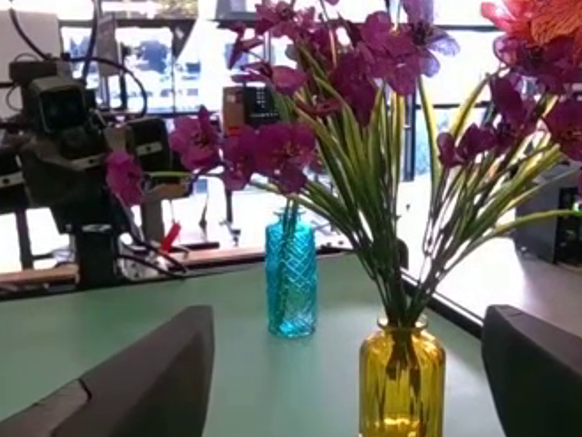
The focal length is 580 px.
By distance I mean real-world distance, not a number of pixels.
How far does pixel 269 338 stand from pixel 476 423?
23.5cm

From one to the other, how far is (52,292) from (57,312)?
6.3 cm

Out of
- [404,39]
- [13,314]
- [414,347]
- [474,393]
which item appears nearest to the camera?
[404,39]

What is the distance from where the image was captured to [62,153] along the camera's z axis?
1.774ft

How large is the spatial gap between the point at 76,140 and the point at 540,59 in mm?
456

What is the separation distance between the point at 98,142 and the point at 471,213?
392 millimetres

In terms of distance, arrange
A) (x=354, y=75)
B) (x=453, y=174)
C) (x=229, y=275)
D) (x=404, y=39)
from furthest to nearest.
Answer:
(x=229, y=275)
(x=453, y=174)
(x=354, y=75)
(x=404, y=39)

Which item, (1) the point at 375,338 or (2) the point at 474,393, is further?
(2) the point at 474,393

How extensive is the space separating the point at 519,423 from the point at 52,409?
7.1cm

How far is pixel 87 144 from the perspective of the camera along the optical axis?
1.861ft

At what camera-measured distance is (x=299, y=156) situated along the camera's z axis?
0.275 meters

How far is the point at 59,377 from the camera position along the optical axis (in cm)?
52.4

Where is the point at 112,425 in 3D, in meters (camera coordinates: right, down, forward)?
(-0.019, 0.023, 0.062)

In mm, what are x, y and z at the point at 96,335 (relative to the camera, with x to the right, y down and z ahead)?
(-206, 124, 615)

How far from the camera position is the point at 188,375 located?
0.279ft

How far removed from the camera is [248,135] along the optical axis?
281mm

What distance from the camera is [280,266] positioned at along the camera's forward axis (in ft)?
1.949

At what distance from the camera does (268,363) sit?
0.543m

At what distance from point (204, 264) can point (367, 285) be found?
23.8 cm

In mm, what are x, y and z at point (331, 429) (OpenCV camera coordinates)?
(31, 160, 433)

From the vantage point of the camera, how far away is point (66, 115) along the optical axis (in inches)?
22.40

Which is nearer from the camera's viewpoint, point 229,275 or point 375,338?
point 375,338

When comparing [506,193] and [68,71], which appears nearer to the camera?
[506,193]
